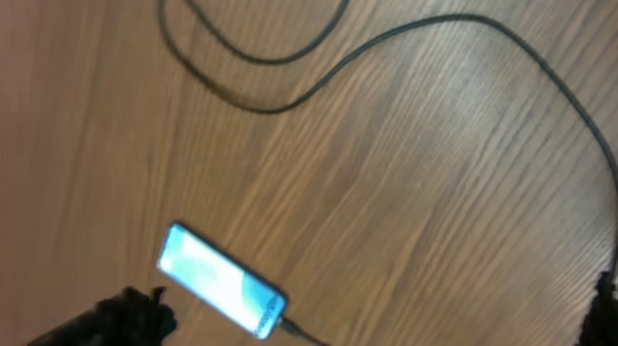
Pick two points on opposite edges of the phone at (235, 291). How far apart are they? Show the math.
Real size ≈ 16.2 cm
Edge pixels: (164, 242), (279, 322)
Apparent size = sqrt((279 - 164)^2 + (322 - 242)^2) = 140 px
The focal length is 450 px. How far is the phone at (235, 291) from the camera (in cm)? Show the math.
Distance = focal length * real size / apparent size = 450 * 16.2 / 140 = 52.1 cm
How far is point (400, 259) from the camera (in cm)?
42.9
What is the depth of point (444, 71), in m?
0.360
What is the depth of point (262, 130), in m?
0.431
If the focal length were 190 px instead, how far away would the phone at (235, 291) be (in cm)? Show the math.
Distance = focal length * real size / apparent size = 190 * 16.2 / 140 = 22.0 cm
